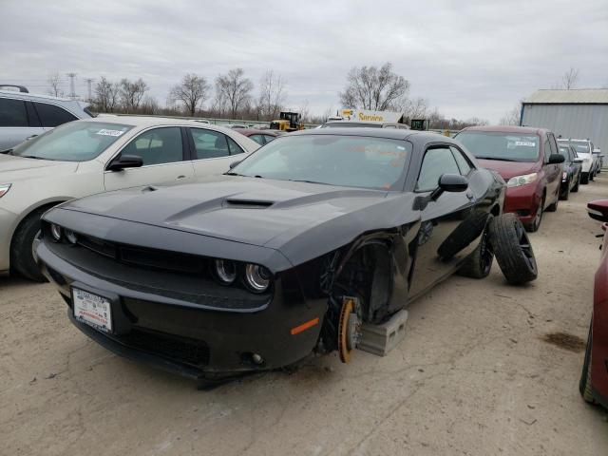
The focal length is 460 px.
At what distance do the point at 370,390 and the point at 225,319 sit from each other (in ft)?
3.75

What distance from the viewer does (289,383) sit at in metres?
2.69

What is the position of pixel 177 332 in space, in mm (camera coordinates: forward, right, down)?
(2047, -560, 459)

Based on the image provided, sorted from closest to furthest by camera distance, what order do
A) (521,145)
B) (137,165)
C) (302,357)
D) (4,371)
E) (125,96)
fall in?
1. (302,357)
2. (4,371)
3. (137,165)
4. (521,145)
5. (125,96)

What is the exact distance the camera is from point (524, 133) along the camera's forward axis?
7.79 metres

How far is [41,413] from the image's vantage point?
2.35m

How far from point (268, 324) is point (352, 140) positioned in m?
2.03

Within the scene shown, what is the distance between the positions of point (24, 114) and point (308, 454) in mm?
6732

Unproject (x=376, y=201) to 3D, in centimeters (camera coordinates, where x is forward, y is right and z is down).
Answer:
(273, 43, -15)

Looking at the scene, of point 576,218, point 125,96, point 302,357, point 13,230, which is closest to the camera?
point 302,357

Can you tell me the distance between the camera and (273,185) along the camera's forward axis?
305cm

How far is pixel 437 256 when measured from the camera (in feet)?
11.4

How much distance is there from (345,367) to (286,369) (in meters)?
0.60

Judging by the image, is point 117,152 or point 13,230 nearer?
point 13,230

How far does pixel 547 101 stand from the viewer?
94.2 ft

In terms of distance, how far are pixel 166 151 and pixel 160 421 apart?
3517mm

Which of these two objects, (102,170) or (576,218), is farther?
(576,218)

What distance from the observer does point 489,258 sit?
4.83 m

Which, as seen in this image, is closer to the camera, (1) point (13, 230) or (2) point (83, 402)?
(2) point (83, 402)

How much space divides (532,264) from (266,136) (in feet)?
30.8

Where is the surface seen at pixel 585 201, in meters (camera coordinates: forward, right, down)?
(12.09, 7.35, -0.68)

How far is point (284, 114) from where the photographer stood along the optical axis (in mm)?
35594

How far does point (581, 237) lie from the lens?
23.7 feet
